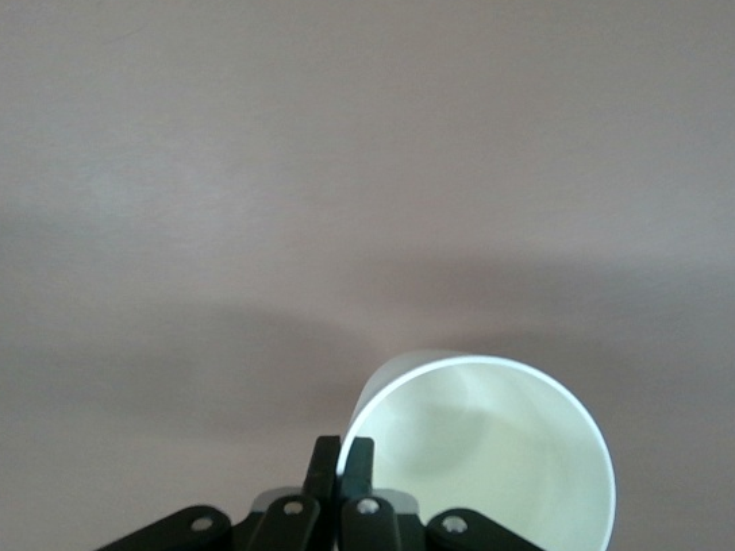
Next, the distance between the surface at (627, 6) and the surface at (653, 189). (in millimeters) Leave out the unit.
101

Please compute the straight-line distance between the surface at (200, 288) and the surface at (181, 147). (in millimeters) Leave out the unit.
77

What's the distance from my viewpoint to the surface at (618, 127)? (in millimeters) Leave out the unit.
289

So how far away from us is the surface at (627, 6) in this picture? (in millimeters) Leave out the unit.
284

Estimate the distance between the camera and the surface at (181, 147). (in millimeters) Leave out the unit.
284

